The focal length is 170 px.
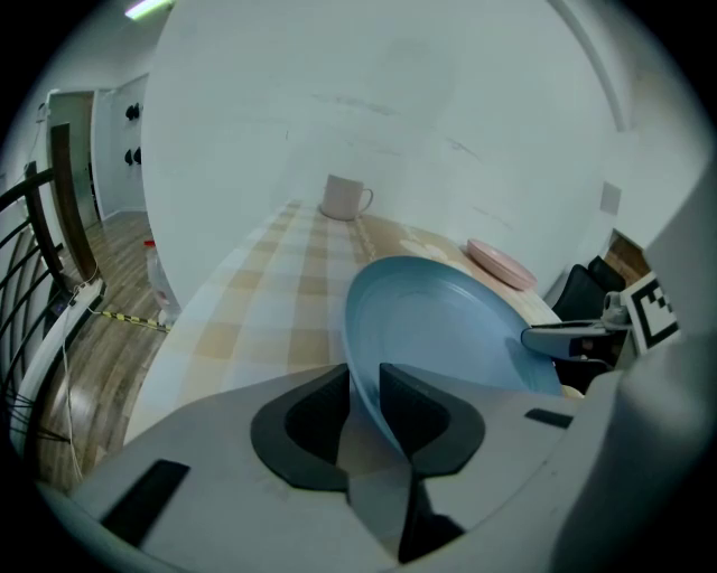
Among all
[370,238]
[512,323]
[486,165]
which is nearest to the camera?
[512,323]

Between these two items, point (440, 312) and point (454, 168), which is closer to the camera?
point (440, 312)

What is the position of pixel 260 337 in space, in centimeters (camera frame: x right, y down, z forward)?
(-7.9, 4.1, 11.6)

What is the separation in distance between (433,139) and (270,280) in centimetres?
53.0

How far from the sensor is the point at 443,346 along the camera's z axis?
15.6cm

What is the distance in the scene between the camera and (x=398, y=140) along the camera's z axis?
36.0 centimetres

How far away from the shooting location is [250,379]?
0.294ft

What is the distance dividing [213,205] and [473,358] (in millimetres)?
680

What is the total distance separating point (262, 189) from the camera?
15.27 inches

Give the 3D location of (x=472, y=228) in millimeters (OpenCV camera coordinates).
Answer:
(406, -206, 546)

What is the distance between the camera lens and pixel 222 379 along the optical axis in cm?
8.2

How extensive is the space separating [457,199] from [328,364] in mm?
596

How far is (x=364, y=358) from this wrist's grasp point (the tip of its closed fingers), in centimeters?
1.6

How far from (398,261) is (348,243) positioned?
12.7 cm

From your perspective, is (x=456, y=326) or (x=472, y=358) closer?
(x=472, y=358)

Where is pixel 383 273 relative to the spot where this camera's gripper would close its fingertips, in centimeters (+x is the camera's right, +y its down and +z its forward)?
(1.4, -6.5, 6.2)

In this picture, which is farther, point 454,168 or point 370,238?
point 454,168

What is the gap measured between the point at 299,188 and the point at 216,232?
0.307 meters

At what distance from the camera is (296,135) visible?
0.323 meters

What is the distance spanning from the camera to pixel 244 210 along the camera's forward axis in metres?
0.411

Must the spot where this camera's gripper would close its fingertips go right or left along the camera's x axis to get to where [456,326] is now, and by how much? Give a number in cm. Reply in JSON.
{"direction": "right", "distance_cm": 10.0}

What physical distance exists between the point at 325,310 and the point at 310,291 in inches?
1.14

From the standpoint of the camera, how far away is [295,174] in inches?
15.00

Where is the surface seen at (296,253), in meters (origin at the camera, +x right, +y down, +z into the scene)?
(-0.090, -0.042, 0.219)

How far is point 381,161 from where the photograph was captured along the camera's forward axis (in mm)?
392

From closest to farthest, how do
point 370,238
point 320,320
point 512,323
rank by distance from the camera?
point 320,320, point 512,323, point 370,238

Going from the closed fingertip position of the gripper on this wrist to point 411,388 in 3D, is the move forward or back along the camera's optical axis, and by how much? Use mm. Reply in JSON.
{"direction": "back", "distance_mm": 40}
